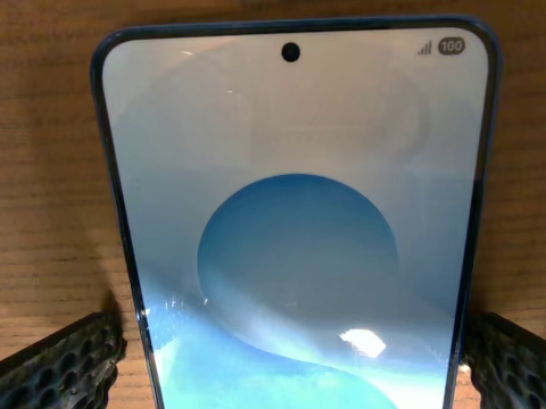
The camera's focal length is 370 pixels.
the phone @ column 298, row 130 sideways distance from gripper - right 0.3 centimetres
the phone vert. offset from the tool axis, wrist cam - up 5.4 centimetres
